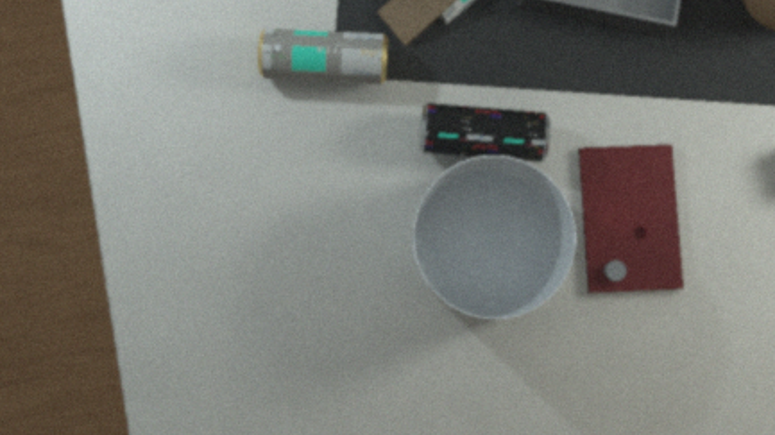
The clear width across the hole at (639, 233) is 0.6 inches.
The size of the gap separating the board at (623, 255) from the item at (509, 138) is 1.5 inches.
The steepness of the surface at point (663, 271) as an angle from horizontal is 0 degrees.
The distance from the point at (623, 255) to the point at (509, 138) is 7.0 inches.
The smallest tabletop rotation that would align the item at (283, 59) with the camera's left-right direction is 3 degrees.
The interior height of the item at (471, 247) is 3.5 inches.
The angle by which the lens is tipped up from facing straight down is 5 degrees.
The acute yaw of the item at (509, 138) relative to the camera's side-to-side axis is 5 degrees.
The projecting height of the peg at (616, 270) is 0.4 inches.
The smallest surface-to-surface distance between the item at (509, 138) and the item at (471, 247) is 0.3 inches.
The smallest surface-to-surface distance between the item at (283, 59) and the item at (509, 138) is 1.9 inches.
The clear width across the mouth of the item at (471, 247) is 6.2 inches.
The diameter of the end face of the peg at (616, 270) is 0.8 inches.
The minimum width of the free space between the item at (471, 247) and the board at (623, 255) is 1.1 inches.
